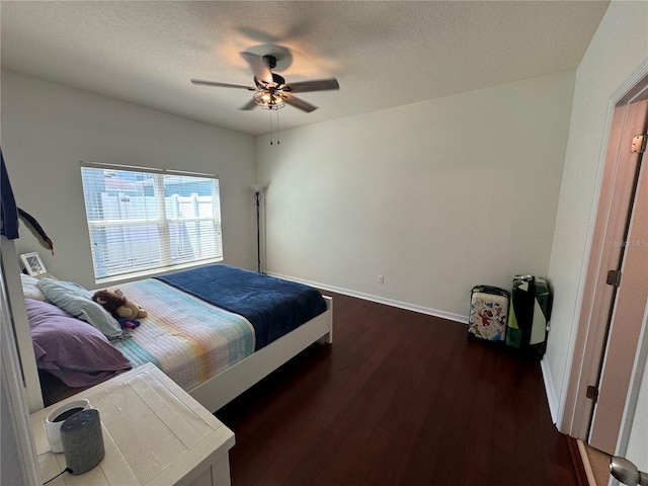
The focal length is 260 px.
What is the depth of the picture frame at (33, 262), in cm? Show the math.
Edge pixels: (27, 252), (39, 276)
True span ≈ 25.9 cm
Apparent span = √((39 − 27)² + (276 − 252)²) = 27 px
Distance = focal length × true span ÷ apparent span = 260 × 25.9 ÷ 27 = 249.4 cm
